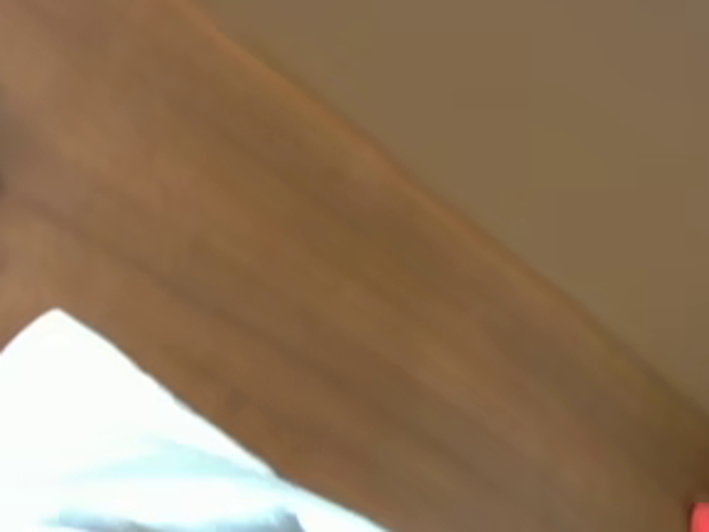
The point at (x=538, y=292) closer than the point at (x=170, y=430)? No.
Could you estimate how far the point at (x=197, y=13) is from the camera, in centimetres? Round it. Roughly 65 centimeters from the viewpoint.
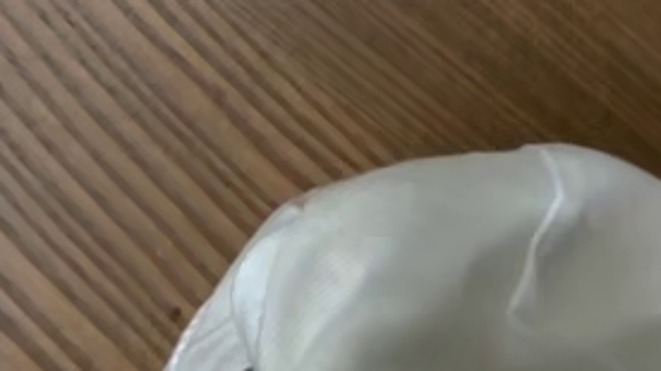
Could you estimate how far the point at (x=516, y=34) is from the camera, in centimetres? Round it. Roughly 21 centimeters from the viewpoint.
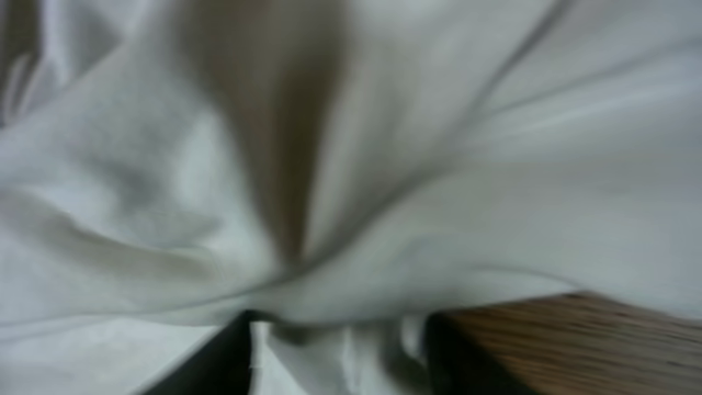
Could you estimate how far the point at (x=313, y=347) is from the camera, in centimetres? Round it. Roughly 10 centimeters from the viewpoint.
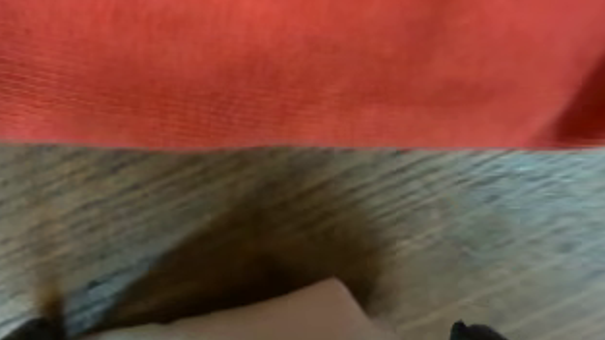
Could you estimate how far the point at (x=511, y=41) is from the camera, in centimetres? Round it. Roughly 9 centimeters from the viewpoint.
